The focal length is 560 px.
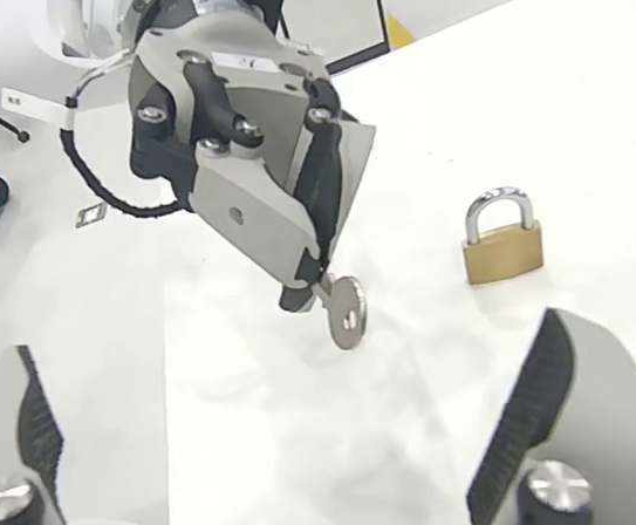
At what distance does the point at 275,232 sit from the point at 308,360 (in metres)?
0.19

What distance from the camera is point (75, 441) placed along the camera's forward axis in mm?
1334

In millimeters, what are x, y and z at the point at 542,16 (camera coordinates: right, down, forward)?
(214, -232, 580)

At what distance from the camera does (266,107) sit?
0.21 meters

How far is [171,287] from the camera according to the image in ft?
1.52

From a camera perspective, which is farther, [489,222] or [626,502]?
[489,222]

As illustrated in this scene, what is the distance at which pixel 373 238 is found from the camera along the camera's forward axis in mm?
425

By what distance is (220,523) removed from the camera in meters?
0.29

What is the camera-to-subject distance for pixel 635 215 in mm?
363

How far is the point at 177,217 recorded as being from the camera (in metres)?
0.54

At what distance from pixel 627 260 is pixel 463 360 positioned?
0.355 feet

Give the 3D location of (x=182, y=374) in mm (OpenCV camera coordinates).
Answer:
(-92, 77, 385)

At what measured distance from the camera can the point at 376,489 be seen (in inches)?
11.05

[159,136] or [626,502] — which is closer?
[626,502]

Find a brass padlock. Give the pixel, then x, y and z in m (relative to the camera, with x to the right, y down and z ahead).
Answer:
[501, 240], at (0.108, -0.013, 0.342)

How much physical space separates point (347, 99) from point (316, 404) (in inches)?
14.42

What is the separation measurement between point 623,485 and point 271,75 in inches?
6.86
